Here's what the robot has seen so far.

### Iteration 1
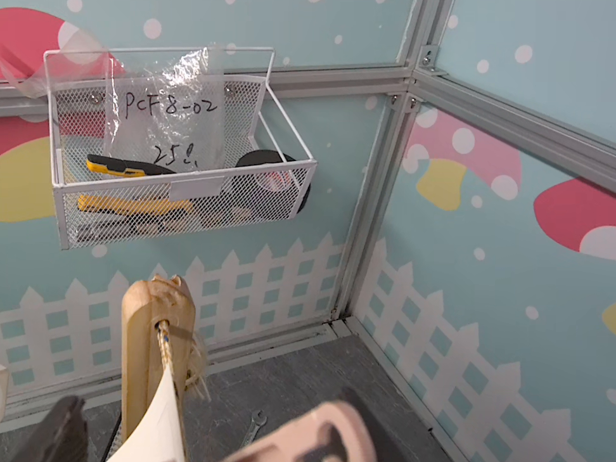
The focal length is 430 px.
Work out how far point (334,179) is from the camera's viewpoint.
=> 70 cm

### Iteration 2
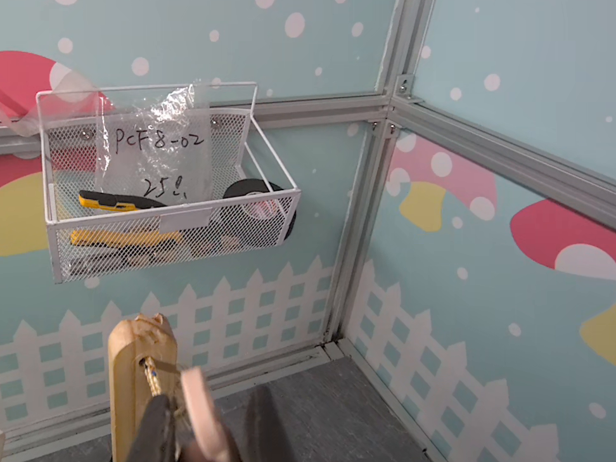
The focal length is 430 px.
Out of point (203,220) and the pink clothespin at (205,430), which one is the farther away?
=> point (203,220)
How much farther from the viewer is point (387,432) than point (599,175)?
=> 22 cm
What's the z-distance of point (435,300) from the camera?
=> 69 cm

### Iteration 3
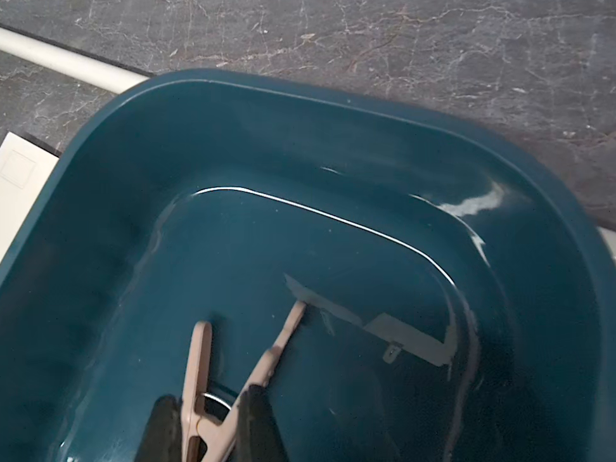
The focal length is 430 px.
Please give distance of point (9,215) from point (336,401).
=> 19 cm

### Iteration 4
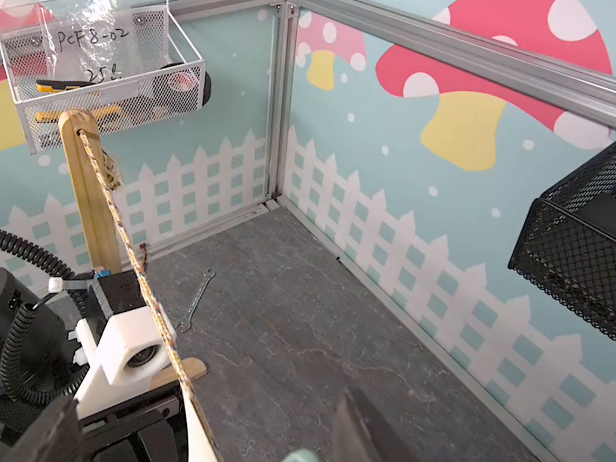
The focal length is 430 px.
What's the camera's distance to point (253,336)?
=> 71 cm
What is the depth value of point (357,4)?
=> 64 cm
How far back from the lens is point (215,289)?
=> 77 cm
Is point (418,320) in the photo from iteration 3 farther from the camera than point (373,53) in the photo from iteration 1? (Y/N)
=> N
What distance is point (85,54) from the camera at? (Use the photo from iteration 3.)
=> 24 cm
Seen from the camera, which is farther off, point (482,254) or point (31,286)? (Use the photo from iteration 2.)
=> point (482,254)
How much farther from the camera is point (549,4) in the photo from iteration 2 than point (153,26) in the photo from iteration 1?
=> 8 cm
